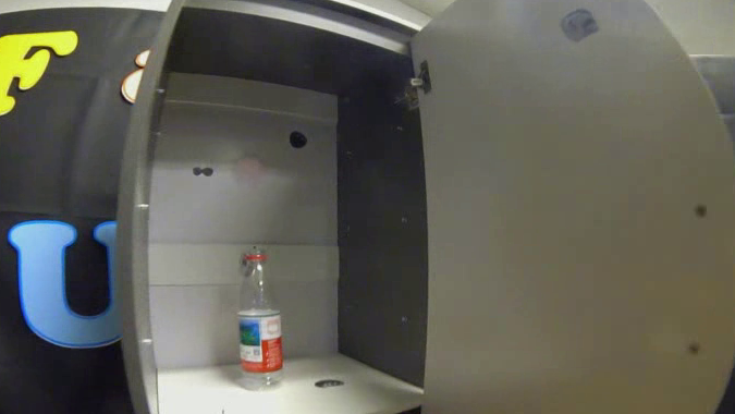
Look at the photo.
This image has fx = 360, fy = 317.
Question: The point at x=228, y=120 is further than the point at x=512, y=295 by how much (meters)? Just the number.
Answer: 0.263

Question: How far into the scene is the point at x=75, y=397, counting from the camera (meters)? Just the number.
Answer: 0.428

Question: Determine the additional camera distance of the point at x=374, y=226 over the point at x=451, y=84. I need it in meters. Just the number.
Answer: 0.140

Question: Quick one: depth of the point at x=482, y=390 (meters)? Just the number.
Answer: 0.350

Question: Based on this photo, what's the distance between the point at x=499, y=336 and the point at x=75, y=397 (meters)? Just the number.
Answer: 0.814

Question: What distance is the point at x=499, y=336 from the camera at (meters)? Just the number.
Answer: 0.352

